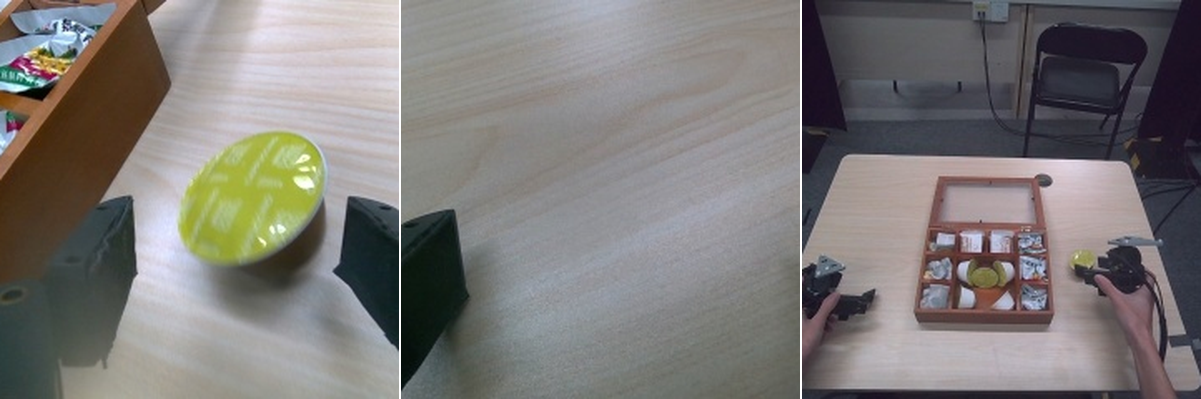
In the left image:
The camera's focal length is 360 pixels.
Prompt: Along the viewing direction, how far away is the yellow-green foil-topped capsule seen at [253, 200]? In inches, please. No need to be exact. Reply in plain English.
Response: In camera coordinates, the yellow-green foil-topped capsule seen at [253, 200] has a depth of 5 inches.

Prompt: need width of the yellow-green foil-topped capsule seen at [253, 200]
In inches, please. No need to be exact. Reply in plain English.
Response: The yellow-green foil-topped capsule seen at [253, 200] has a width of 2 inches.

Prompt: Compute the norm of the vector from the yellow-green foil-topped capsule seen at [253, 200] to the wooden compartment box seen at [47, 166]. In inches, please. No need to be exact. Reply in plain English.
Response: In the real scene, the yellow-green foil-topped capsule seen at [253, 200] and the wooden compartment box seen at [47, 166] are separated by 3 inches, point to point.

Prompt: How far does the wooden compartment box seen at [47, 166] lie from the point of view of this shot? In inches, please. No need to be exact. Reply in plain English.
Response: The camera is separated from the wooden compartment box seen at [47, 166] by 5 inches.

